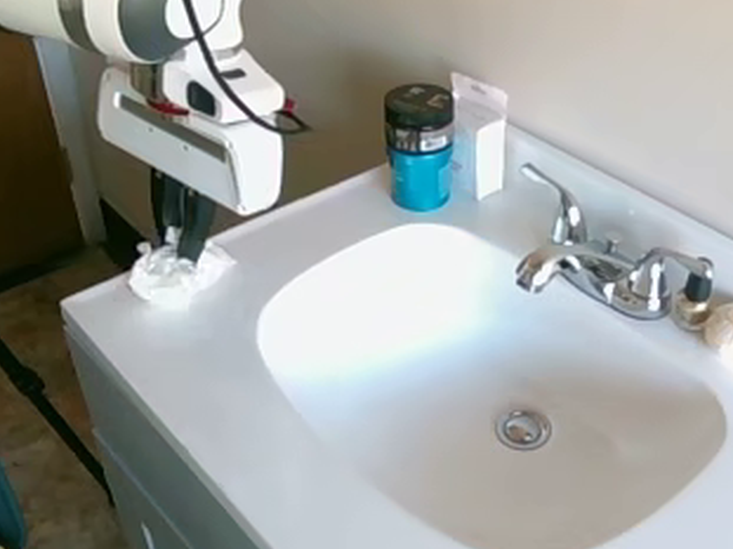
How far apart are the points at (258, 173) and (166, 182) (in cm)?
12.4
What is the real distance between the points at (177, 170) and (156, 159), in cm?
2.8
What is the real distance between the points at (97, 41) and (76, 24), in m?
0.016
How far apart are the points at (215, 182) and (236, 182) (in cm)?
3.2
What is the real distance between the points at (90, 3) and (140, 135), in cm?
20.8
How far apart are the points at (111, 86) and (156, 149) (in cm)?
7.2
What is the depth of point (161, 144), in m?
0.784
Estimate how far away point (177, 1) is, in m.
0.630
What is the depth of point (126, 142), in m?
0.813
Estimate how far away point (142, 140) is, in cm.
79.8
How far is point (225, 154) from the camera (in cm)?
73.8
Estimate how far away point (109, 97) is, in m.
0.809
